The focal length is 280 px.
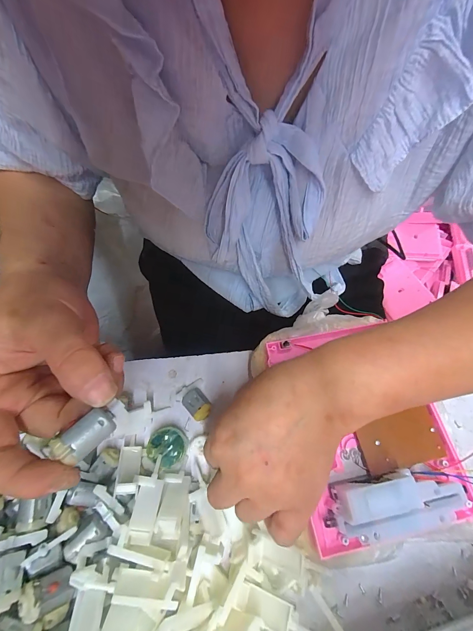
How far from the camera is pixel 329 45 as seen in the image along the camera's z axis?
14.7cm

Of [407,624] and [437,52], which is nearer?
[437,52]

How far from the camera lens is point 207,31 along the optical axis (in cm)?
14.0

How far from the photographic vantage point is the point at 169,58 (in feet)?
0.48

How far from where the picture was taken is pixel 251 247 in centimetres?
24.3

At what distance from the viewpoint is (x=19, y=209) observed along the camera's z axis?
24.3 centimetres

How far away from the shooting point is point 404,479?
19.8 cm

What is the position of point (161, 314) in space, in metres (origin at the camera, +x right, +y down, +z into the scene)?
(-0.125, -0.002, 0.467)

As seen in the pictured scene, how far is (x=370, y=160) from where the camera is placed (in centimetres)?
18.1

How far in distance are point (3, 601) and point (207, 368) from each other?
200 mm

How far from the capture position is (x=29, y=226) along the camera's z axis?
222 millimetres

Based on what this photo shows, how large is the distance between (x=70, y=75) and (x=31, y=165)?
11.0 centimetres

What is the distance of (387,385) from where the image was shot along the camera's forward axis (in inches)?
6.78

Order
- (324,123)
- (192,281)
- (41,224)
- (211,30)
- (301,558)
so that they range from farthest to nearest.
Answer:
(192,281)
(41,224)
(301,558)
(324,123)
(211,30)

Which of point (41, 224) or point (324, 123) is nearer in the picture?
point (324, 123)

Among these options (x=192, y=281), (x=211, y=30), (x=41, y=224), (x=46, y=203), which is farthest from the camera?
(x=192, y=281)

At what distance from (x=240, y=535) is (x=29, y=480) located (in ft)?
0.60

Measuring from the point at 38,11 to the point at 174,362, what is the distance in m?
0.26

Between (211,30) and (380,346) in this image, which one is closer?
(211,30)

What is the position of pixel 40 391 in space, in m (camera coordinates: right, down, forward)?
(-0.109, 0.042, 0.154)

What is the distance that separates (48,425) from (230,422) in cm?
10.1

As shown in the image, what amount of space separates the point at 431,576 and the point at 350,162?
32.9 cm

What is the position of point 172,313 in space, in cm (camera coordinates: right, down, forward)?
(-10.6, -0.3, 46.2)
